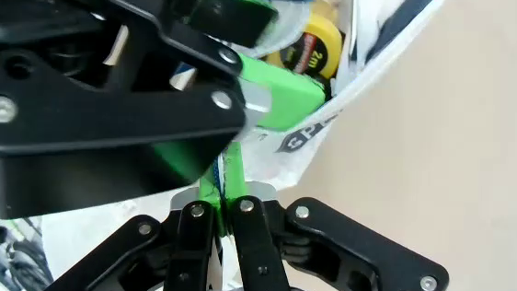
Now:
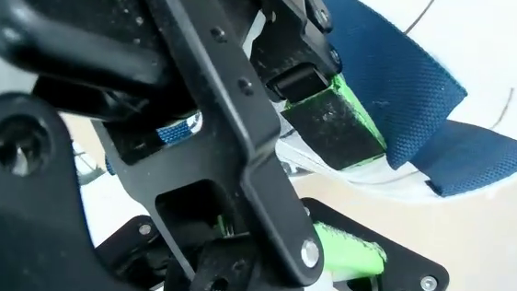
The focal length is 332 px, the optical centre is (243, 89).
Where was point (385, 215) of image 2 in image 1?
[381, 205]
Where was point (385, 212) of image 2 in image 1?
[380, 201]
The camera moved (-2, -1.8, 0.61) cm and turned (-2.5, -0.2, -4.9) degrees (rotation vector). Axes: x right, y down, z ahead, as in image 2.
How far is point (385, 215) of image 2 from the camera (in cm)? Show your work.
Match in image 1: (381, 205)
Lens distortion: too large to triangulate
Depth ~ 38.3 cm
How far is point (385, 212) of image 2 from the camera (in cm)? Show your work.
Match in image 1: (380, 201)
Lens distortion: too large to triangulate
Depth ~ 38.2 cm
